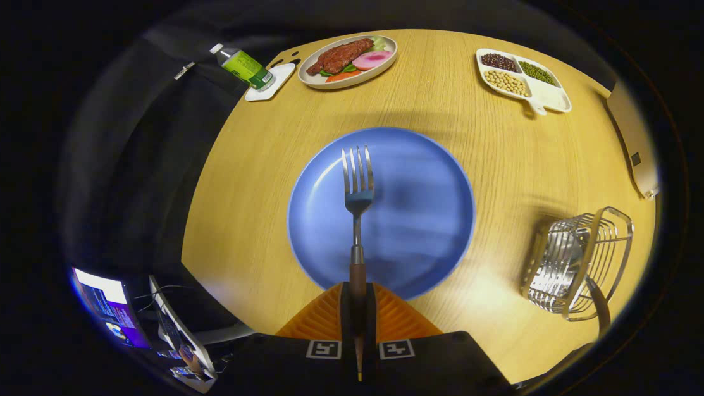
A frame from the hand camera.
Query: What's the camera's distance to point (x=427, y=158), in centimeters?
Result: 20.8 centimeters
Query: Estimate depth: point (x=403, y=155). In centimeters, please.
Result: 22.2 centimeters
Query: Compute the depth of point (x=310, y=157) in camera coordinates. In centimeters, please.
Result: 28.3 centimeters
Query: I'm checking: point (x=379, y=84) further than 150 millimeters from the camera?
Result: Yes
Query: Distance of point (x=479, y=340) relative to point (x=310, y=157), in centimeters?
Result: 34.0 centimeters
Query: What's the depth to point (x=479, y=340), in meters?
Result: 0.137 meters
